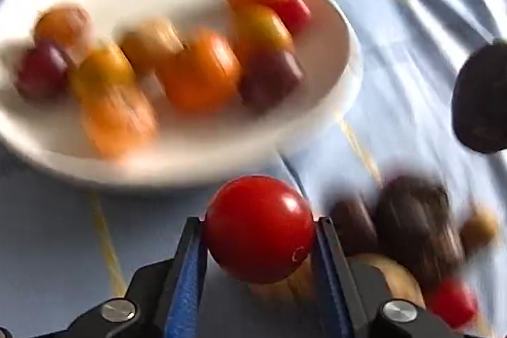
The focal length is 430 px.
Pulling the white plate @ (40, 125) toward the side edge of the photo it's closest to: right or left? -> Left
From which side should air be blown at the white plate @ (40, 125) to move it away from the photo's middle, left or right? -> Right
